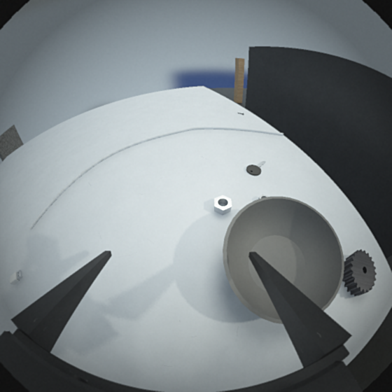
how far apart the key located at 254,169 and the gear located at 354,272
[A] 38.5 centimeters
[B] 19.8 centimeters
[B]

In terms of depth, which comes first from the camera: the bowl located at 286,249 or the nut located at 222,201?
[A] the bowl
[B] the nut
[A]

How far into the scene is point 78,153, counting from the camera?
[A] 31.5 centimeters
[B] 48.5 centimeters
[A]

